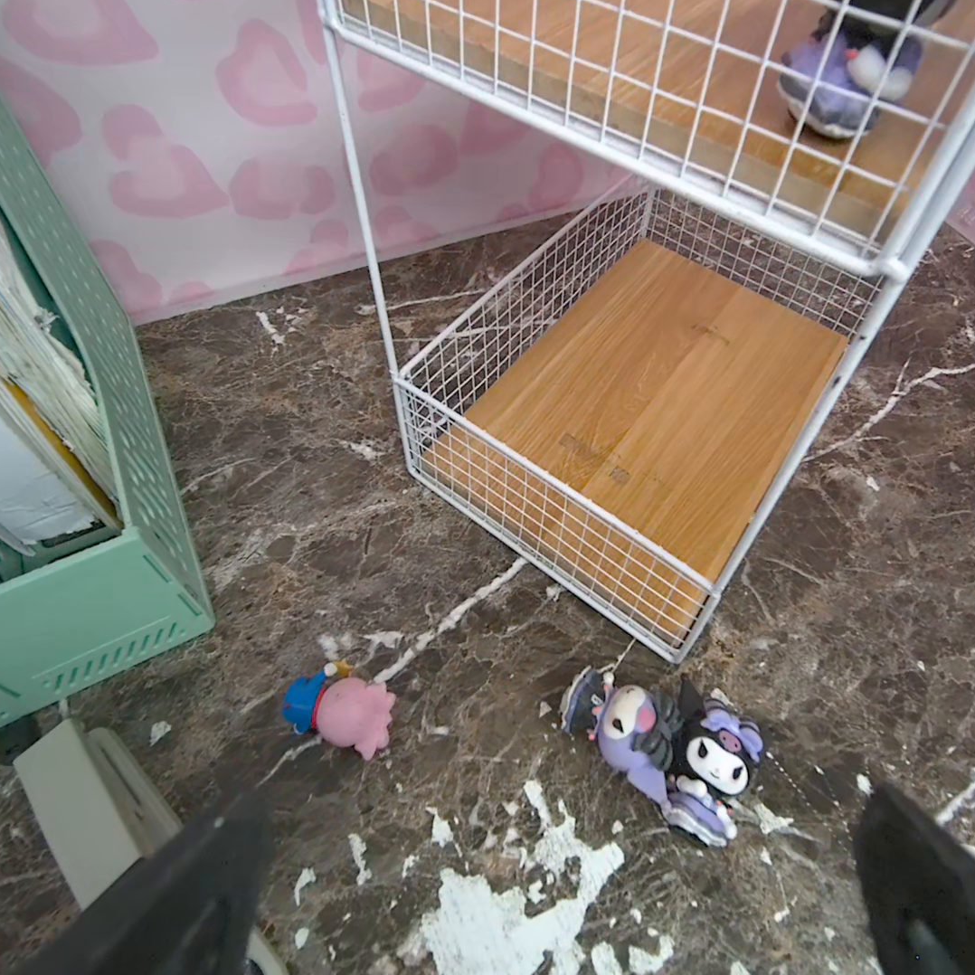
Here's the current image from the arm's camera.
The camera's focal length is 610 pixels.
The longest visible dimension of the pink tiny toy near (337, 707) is 5.0 centimetres.
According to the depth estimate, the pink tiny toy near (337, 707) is 28.6 centimetres from the camera.
